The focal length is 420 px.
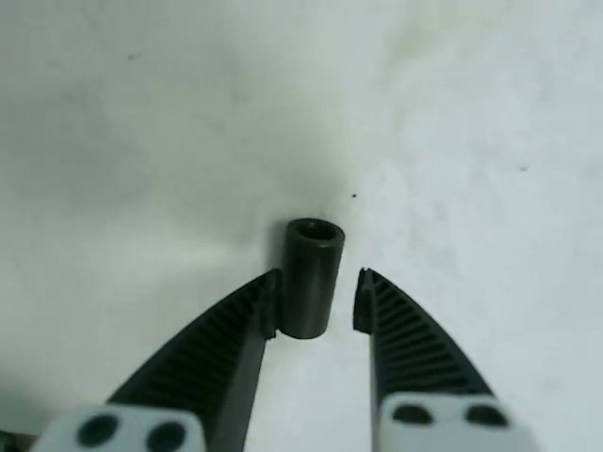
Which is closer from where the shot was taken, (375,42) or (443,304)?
(375,42)

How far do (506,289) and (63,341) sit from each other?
15.3cm

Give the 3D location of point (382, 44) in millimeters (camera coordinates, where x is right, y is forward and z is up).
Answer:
(19, 113, 48)

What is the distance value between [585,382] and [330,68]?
147 millimetres

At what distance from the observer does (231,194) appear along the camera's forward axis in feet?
0.423

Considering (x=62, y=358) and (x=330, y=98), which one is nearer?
(x=330, y=98)

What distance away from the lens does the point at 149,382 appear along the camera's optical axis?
0.085 meters

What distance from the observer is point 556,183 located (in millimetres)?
128

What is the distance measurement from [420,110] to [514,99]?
0.086 ft

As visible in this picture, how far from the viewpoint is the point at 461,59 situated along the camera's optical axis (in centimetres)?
11.5

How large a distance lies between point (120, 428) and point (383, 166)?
9.2 cm

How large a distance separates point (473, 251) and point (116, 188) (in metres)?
0.113

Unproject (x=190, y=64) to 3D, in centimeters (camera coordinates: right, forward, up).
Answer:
(-3.2, 11.5, 4.4)

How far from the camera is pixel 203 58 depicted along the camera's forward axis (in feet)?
0.375

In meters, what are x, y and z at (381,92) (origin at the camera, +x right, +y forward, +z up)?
(0.020, 0.118, 0.037)

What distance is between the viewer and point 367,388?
0.160m

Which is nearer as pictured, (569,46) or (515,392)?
(569,46)

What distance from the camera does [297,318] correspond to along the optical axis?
0.128 metres

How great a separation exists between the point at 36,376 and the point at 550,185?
0.187 m

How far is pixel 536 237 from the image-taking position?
13.5 centimetres

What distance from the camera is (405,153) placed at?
0.408ft
